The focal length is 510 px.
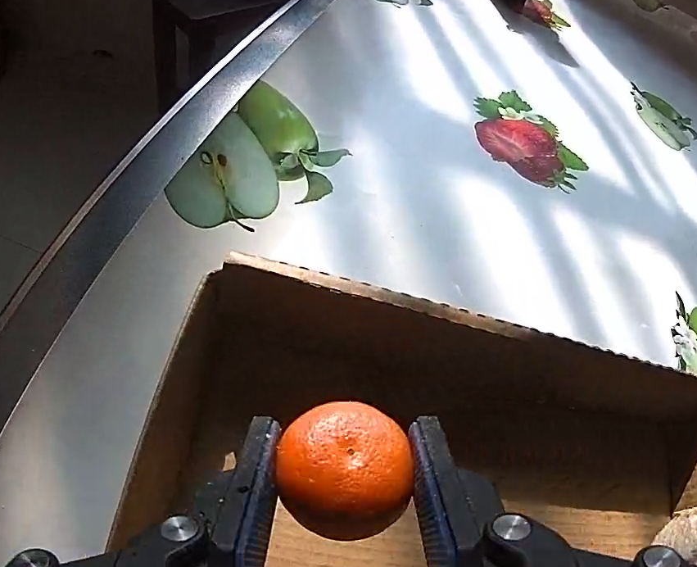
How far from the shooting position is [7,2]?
1250 mm

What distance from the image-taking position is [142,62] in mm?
1438

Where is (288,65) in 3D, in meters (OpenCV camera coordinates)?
(-0.030, -0.112, 0.241)

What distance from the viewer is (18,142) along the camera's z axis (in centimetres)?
118.8

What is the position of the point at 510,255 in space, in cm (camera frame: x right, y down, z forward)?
(7.5, -1.3, 22.6)

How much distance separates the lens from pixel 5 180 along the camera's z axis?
3.630 feet

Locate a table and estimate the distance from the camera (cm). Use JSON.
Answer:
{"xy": [431, 208], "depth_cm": 23.3}

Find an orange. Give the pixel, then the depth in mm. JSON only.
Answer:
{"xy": [345, 468], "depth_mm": 98}

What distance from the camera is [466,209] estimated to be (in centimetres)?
23.7

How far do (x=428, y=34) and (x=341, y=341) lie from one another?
0.276m

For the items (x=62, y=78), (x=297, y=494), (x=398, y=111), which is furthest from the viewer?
(x=62, y=78)

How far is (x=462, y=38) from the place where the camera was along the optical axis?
348 millimetres

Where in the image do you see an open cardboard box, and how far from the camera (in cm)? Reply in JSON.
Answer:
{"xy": [431, 356], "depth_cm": 16.5}

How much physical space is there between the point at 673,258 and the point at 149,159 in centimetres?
28.8

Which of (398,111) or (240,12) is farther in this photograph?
(240,12)

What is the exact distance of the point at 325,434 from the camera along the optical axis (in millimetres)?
105

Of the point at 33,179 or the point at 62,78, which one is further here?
the point at 62,78

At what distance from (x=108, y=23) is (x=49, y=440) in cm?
163.3

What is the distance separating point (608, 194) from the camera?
0.271 meters

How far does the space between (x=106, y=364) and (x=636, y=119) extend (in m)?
0.397
